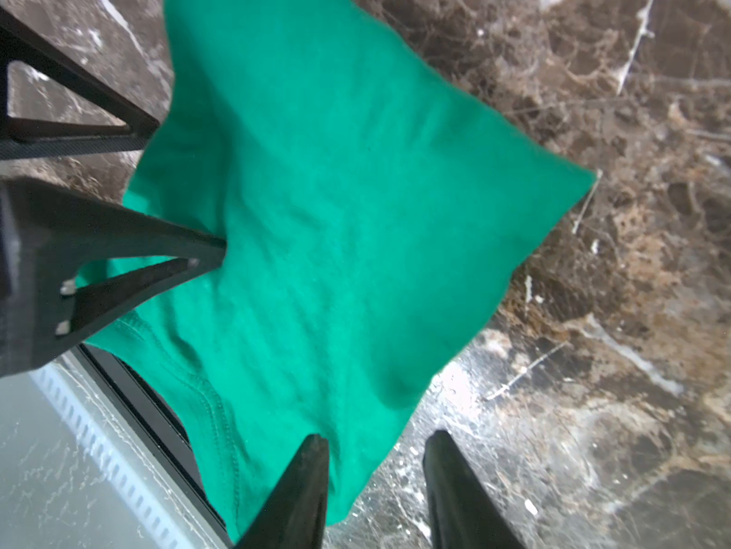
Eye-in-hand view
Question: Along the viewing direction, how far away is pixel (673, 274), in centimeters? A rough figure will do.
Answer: approximately 11 cm

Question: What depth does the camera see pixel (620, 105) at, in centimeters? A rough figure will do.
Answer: approximately 11 cm

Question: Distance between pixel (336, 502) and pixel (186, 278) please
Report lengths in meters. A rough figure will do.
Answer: approximately 0.12 m

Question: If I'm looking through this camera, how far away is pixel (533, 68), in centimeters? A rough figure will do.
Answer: approximately 11 cm

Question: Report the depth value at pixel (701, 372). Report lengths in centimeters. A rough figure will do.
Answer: approximately 11 cm

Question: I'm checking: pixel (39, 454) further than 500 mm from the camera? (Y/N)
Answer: N

